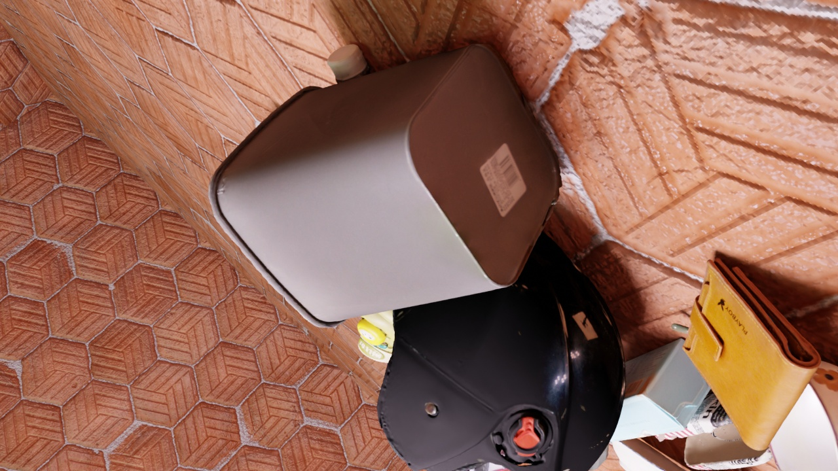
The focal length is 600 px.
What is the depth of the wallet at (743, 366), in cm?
47.7
